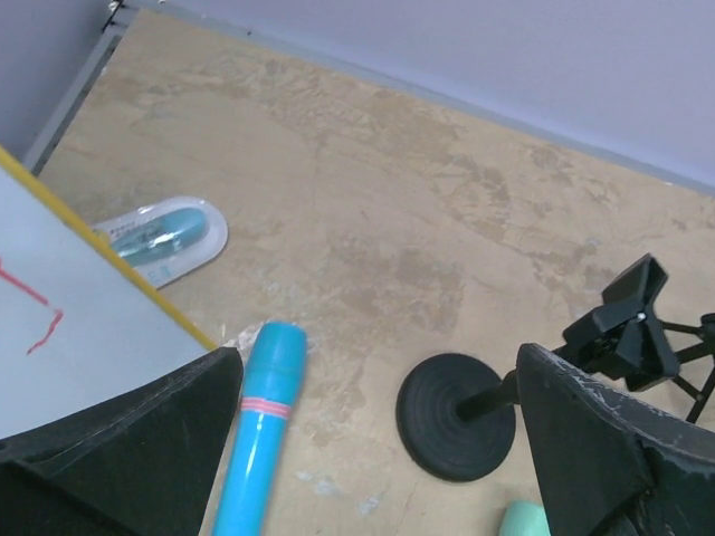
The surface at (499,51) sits 21.6 inches from the camera.
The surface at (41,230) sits 9.4 inches from the camera.
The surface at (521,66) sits 22.1 inches from the camera.
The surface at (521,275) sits 19.7 inches from the camera.
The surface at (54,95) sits 19.0 inches from the camera.
